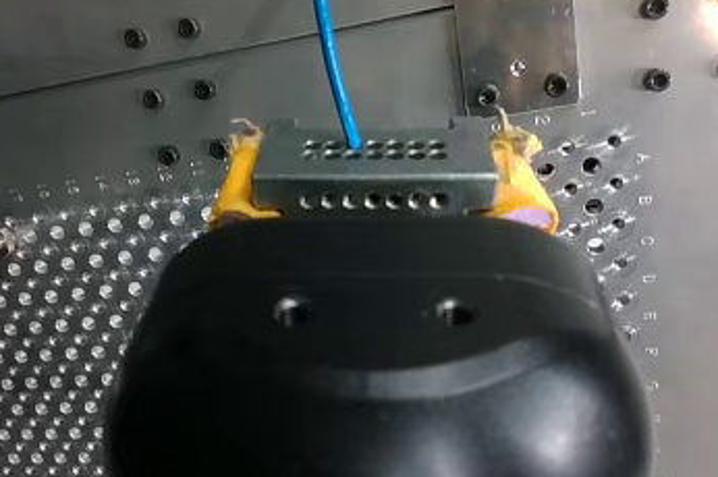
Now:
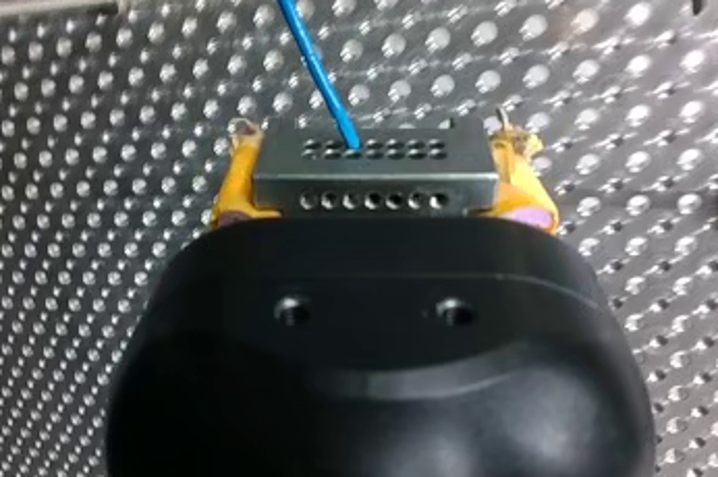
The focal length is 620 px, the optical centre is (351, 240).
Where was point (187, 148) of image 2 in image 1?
[69, 353]
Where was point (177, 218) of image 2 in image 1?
[64, 408]
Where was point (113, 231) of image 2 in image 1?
[10, 418]
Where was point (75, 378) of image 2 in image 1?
out of view
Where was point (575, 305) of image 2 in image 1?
on the gripper
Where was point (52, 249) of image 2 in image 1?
out of view
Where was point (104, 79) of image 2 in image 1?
out of view
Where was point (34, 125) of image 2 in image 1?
out of view
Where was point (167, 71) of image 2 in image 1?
[48, 296]
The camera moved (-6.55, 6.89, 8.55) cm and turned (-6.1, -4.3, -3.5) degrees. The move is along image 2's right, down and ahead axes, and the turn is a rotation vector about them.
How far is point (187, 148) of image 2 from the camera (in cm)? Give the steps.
In image 1: (69, 353)
Lens distortion: small
Corrected for the turn = (69, 353) rotated by (6.1, 4.3, 3.5) degrees = (122, 268)
Disparity in y = 268 − 148 = 120 px
Pixels from centre = 268 − 240 = 28 px
Depth = (focal length × move down − pixels from centre × move ahead) / disparity = (620 × 6.89 − 28 × 8.55) / 120 = (4271.8 − 239.4) / 120 = 4032.4 / 120 = 33.6 cm
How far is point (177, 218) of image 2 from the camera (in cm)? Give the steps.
In image 1: (64, 408)
Lens distortion: small
Corrected for the turn = (64, 408) rotated by (6.1, 4.3, 3.5) degrees = (117, 319)
Disparity in y = 319 − 218 = 101 px
Pixels from centre = 319 − 240 = 79 px
Depth = (focal length × move down − pixels from centre × move ahead) / disparity = (620 × 6.89 − 79 × 8.55) / 101 = (4271.8 − 675.45) / 101 = 3596.35 / 101 = 35.6 cm
